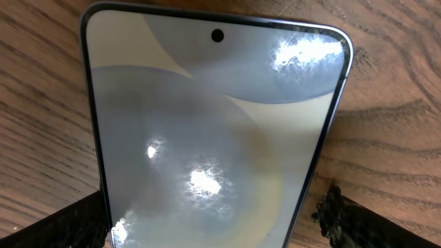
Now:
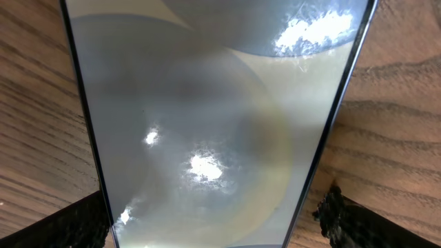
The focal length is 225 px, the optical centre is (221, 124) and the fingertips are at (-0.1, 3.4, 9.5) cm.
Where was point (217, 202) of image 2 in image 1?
[213, 221]
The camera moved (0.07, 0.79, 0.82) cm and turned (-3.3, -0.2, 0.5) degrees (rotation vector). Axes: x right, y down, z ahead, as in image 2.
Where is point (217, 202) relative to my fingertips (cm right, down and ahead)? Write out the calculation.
In image 1: (213, 221)
Lens distortion: small
Corrected for the turn = (213, 221) rotated by (3.3, 0.2, -0.5) degrees = (215, 206)
Shift in y = 206 - 202 = 4 px, too small to triangulate
Estimated depth: about 9.4 cm
Right of the camera = (x - centre x) * depth / focal length = (217 - 221) * 9.4 / 225 = -0.2 cm
Down from the camera = (y - centre y) * depth / focal length = (202 - 124) * 9.4 / 225 = 3.3 cm
Offset = (right, down, depth) - fingertips = (-0.2, 3.3, 9.4) - (-0.1, 3.4, 9.5) = (-0.1, -0.1, -0.1) cm
Is that point where the fingertips would close? yes
